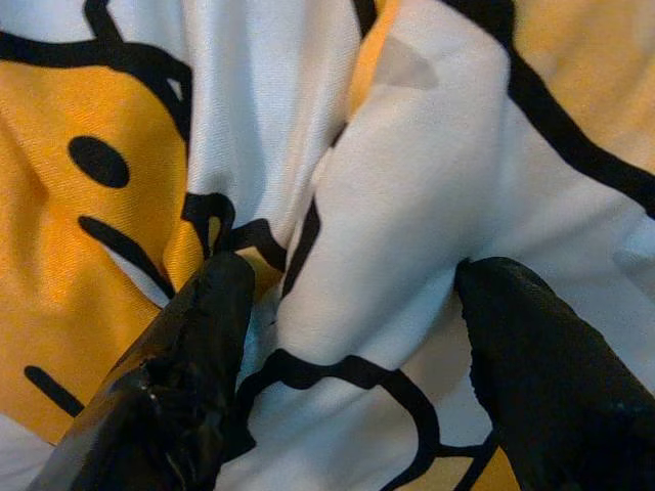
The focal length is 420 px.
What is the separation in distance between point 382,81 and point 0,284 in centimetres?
9.7

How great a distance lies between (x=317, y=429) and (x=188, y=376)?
0.057 meters

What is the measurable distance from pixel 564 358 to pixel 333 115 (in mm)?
61

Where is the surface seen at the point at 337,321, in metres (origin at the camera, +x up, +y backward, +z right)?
(-0.018, -0.089, 0.003)

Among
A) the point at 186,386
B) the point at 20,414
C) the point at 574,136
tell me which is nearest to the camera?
the point at 186,386

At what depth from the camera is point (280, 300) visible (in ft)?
0.326

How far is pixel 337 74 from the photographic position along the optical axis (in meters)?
0.082

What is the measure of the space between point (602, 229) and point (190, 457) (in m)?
0.095

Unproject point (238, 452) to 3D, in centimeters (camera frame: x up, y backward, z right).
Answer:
(-5.7, -11.1, -2.3)

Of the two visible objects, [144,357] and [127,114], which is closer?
[144,357]

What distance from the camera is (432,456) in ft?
0.405

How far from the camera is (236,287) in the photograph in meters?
0.089

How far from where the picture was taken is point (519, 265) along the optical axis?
8.9 cm

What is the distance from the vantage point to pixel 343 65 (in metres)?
0.081

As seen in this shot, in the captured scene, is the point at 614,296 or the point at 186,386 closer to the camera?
the point at 186,386

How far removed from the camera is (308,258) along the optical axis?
90mm

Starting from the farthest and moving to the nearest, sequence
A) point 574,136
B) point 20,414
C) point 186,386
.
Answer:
1. point 20,414
2. point 574,136
3. point 186,386

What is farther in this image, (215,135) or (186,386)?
(215,135)

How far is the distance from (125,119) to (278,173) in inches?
1.35

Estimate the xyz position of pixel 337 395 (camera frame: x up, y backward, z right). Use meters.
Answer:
(-0.038, -0.102, 0.003)

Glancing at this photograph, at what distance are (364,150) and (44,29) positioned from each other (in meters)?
0.070

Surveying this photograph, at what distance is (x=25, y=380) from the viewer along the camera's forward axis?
110 mm

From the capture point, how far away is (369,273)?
85mm
